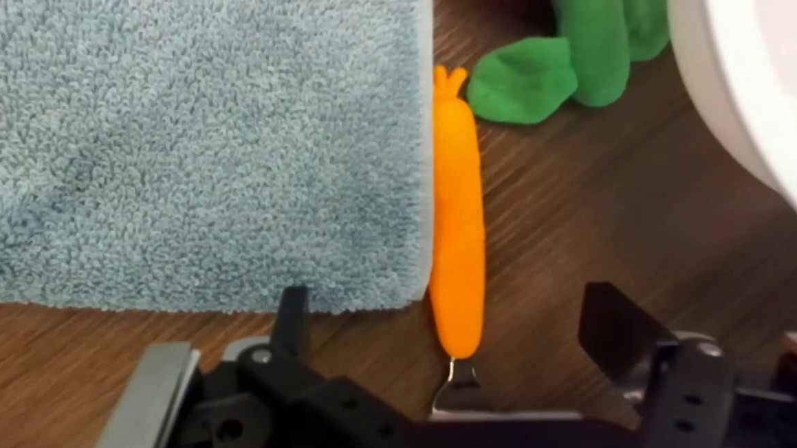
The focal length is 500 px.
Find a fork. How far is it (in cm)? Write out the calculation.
Position in the image: (458, 226)
Edge pixels: (455, 69), (461, 410)
Span in the image = √((461 - 455)² + (410 - 69)²) = 341 px
Physical span ≈ 12.5 cm
Distance from the camera = focal length × physical span / span in the image = 500 × 12.5 / 341 = 18.3 cm
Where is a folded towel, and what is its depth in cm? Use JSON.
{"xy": [194, 151], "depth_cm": 15.7}
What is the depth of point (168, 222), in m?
0.157
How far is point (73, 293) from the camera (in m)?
0.158
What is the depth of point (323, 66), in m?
0.157
